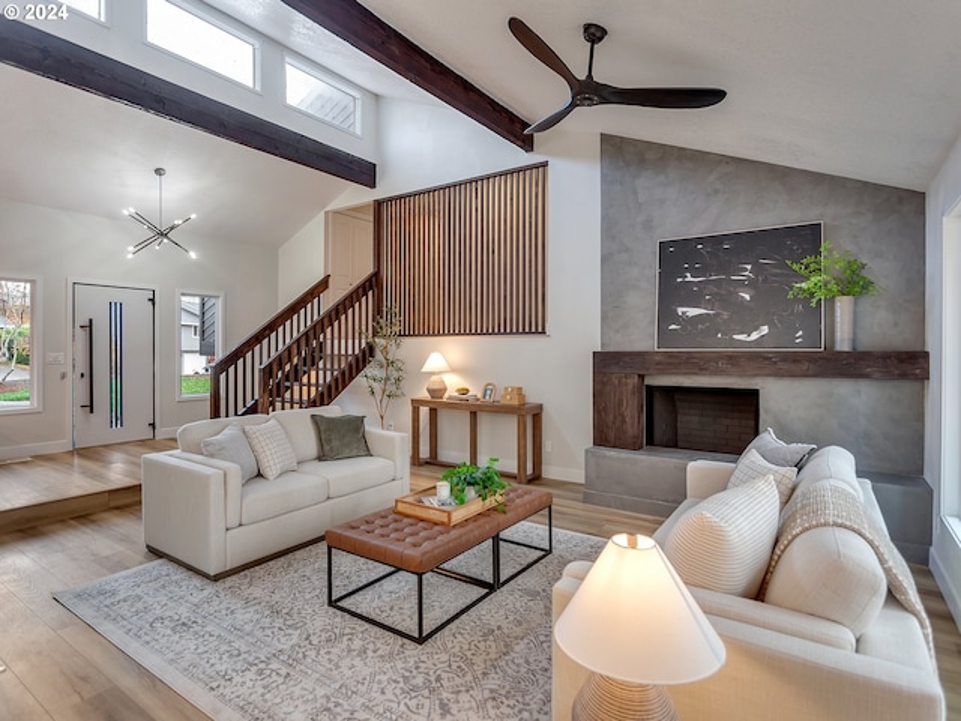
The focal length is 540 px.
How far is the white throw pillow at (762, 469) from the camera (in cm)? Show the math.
Endpoints: (735, 467), (792, 491)
Real span ≈ 31.4 cm
Span in pixels = √((792 - 735)² + (491 - 467)²) = 62 px
Distance = focal length × real span / span in pixels = 540 × 31.4 / 62 = 273.5 cm
